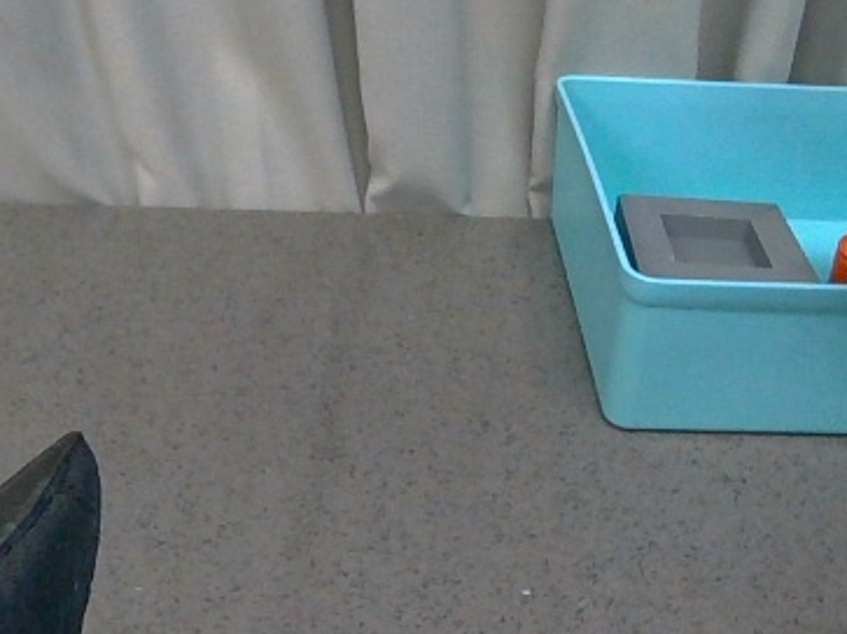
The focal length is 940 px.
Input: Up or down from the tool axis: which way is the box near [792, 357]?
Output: down
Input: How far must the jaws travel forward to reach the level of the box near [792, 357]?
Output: 296 mm
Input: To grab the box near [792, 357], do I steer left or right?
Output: right
